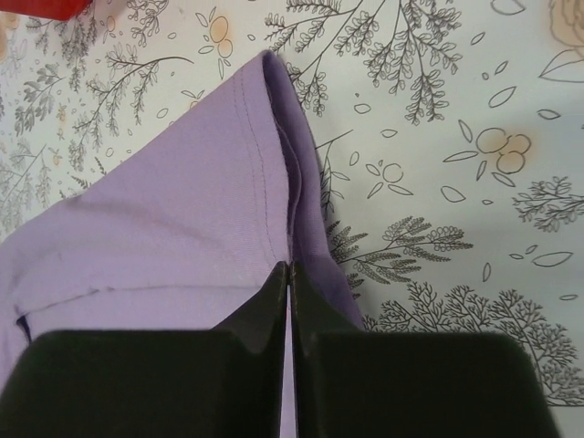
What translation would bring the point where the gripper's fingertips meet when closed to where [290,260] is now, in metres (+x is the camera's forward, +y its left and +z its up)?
(0.012, -0.001, 0.002)

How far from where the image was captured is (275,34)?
0.160 meters

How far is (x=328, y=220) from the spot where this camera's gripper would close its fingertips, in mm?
31

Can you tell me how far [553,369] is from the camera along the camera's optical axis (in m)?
0.127

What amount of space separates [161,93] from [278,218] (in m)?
0.110

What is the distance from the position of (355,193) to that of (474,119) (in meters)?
0.053

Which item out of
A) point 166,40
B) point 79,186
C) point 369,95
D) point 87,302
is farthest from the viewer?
point 87,302

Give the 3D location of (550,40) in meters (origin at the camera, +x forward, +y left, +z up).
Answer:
(0.109, -0.079, 0.056)

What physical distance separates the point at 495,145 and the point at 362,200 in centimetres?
5.3

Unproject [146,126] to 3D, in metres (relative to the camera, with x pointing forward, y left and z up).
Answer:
(0.223, 0.091, 0.060)

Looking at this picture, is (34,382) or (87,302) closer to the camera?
(34,382)

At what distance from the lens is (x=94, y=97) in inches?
9.76

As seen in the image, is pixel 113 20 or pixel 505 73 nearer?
pixel 505 73

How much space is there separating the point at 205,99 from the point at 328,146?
7.2 cm

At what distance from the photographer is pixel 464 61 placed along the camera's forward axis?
0.122 meters

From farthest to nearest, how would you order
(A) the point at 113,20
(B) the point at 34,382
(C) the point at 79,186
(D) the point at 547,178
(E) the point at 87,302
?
(E) the point at 87,302 > (C) the point at 79,186 > (A) the point at 113,20 > (D) the point at 547,178 > (B) the point at 34,382

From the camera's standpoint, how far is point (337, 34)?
5.69 inches

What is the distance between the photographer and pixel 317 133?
159 mm

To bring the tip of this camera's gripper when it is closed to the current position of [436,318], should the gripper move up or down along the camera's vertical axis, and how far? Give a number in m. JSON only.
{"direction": "down", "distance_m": 0.020}

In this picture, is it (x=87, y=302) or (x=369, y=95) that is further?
(x=87, y=302)

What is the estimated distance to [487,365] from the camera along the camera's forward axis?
32mm

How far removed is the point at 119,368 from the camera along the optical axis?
0.105ft

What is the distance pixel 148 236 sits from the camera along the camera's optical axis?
0.750 ft

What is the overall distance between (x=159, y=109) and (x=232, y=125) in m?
0.066

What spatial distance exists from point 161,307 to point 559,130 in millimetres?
239

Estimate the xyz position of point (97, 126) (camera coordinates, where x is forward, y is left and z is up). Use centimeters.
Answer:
(25.3, 13.9, 6.9)

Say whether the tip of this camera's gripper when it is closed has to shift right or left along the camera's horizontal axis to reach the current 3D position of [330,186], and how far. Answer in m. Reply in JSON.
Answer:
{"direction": "right", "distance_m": 0.019}
